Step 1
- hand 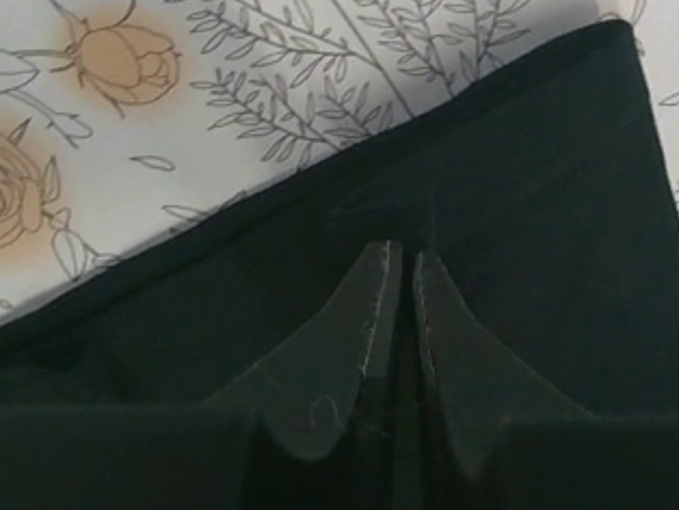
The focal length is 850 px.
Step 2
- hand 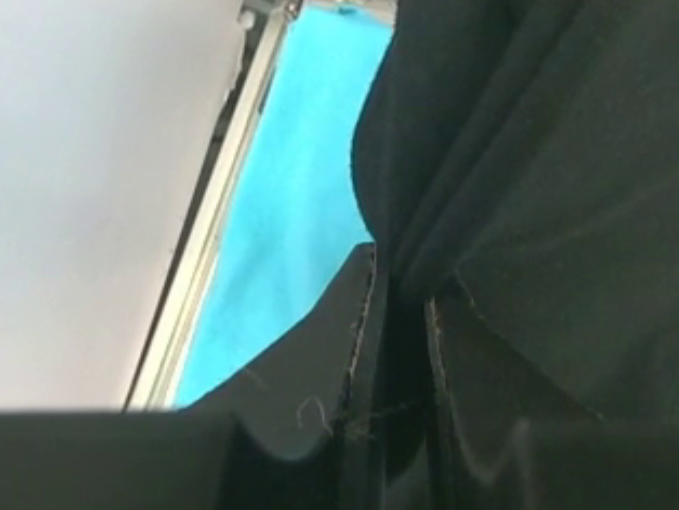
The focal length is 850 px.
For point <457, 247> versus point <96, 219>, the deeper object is point <96, 219>.
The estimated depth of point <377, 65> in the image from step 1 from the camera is 17.9 cm.
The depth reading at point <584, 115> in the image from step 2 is 12.5 cm.
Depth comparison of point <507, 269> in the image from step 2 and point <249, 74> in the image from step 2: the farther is point <249, 74> in the image from step 2.
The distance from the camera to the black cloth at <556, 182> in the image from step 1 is 19.8 cm.
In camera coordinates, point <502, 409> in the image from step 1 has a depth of 8.0 cm.
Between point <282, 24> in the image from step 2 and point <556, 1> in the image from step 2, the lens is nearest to point <556, 1> in the image from step 2.
